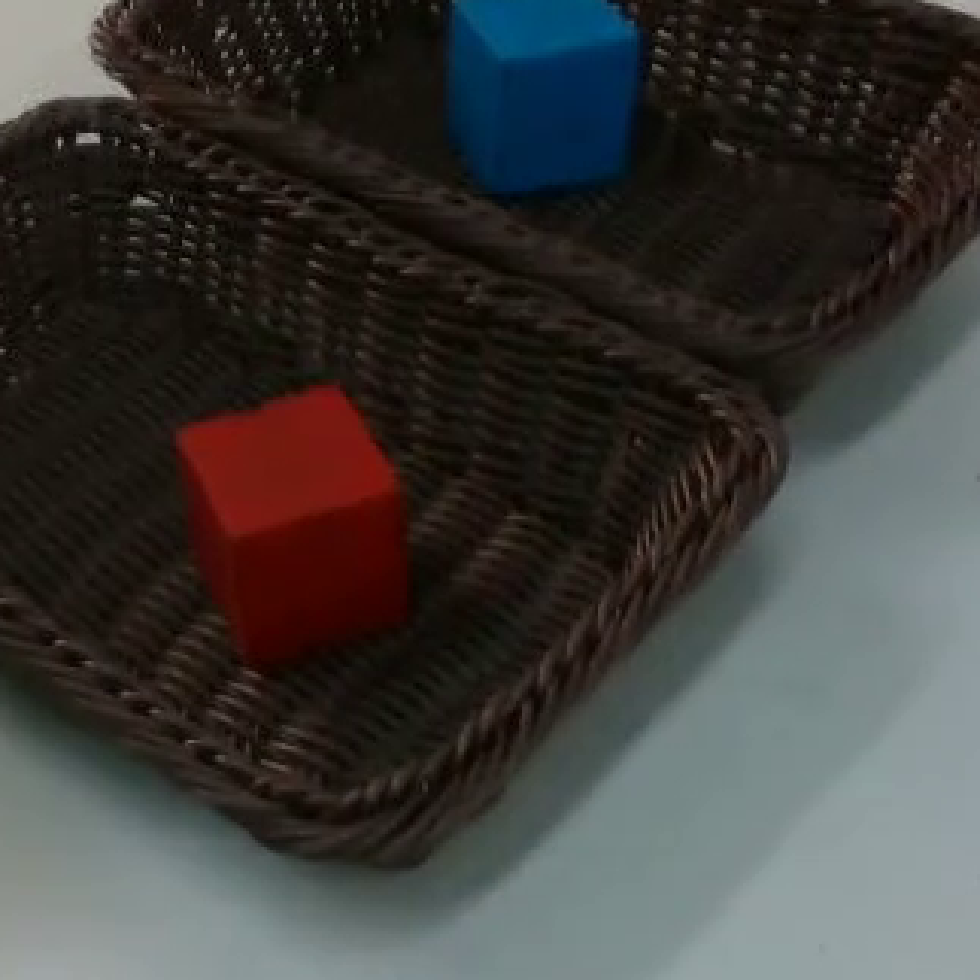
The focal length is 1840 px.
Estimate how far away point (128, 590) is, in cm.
53.5
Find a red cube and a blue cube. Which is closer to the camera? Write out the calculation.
Red cube: at (289, 520), depth ≈ 47.4 cm
Blue cube: at (541, 80), depth ≈ 61.1 cm
Comparison: 47.4 < 61.1
Closer: red cube
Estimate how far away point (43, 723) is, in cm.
51.4
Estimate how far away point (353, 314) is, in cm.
57.0
